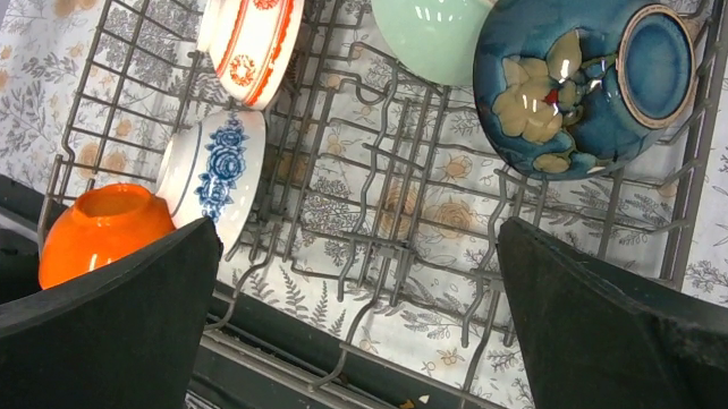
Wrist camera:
How far forward of the tool tip is the bowl near (583, 84), along the tool axis? Reply in plain English.
Something like 9.9 cm.
Which side would I find the bowl near (583, 84) on relative to my fingers, left or right? Reply in plain English.
Hmm, right.
